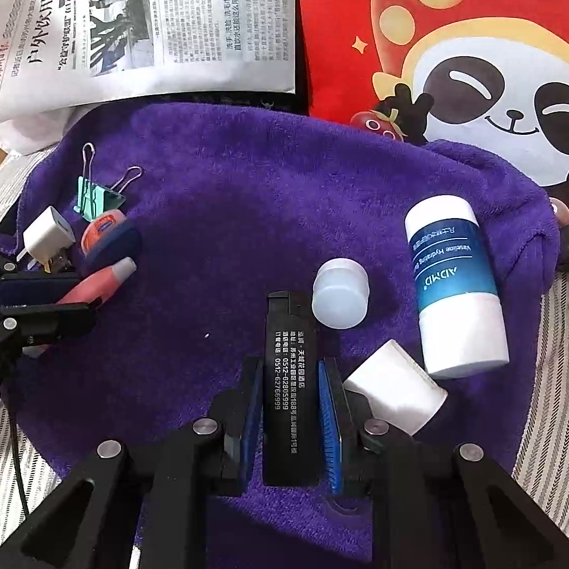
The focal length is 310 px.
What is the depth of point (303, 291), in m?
0.132
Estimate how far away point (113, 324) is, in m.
0.145
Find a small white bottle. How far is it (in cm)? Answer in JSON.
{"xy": [340, 297], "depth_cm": 12.0}
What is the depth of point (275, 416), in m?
0.107
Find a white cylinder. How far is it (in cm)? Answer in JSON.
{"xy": [397, 389], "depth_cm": 9.7}
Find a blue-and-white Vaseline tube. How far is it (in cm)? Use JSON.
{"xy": [453, 287], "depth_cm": 10.5}
